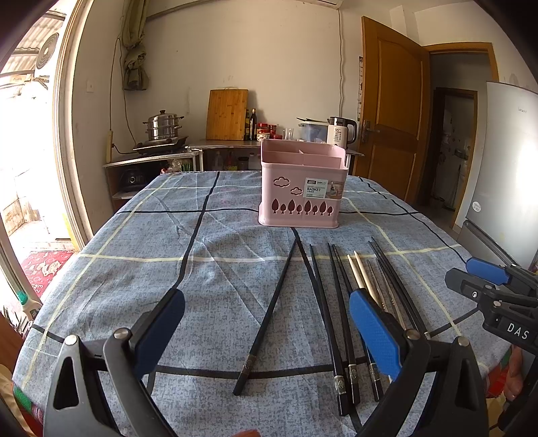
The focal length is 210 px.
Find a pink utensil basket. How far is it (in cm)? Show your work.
Pixel: (300, 188)
Opposite edges: (261, 182), (344, 185)
Size in pixels = √((344 − 261)² + (185 − 182)²) = 83 px
Real size ≈ 13.7 cm
Distance from the camera = focal length × real size / size in pixels = 210 × 13.7 / 83 = 34.7 cm
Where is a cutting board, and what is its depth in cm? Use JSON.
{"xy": [227, 114], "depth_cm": 140.8}
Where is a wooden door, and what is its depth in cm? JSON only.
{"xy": [390, 107], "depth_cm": 118.8}
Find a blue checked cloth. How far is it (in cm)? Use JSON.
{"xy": [151, 269], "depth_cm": 23.9}
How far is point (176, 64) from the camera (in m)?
1.16
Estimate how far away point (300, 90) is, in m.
1.41
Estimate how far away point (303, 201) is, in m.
0.34
